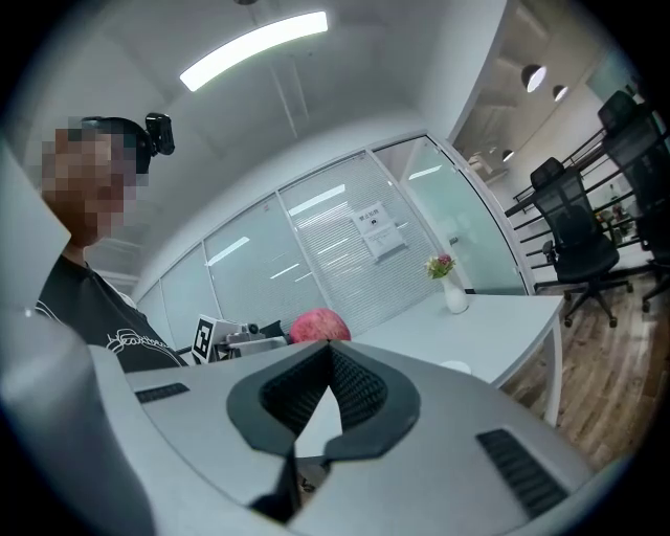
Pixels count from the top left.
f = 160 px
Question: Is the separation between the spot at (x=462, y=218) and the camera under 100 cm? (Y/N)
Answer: N

